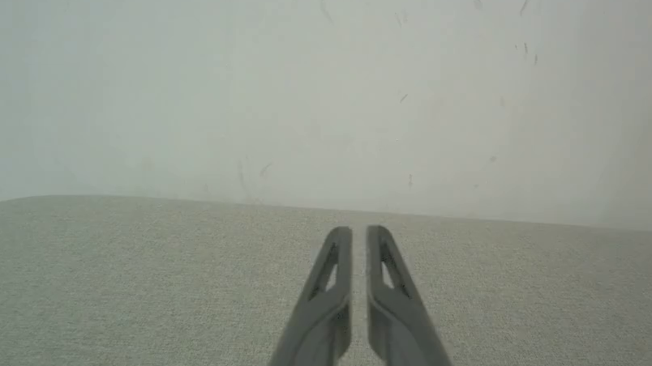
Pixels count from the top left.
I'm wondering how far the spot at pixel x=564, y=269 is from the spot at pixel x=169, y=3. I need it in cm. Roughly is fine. 57 cm
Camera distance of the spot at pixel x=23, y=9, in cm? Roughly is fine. 57 cm
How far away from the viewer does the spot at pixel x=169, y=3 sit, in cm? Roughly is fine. 55 cm
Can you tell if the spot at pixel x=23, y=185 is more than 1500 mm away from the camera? nope
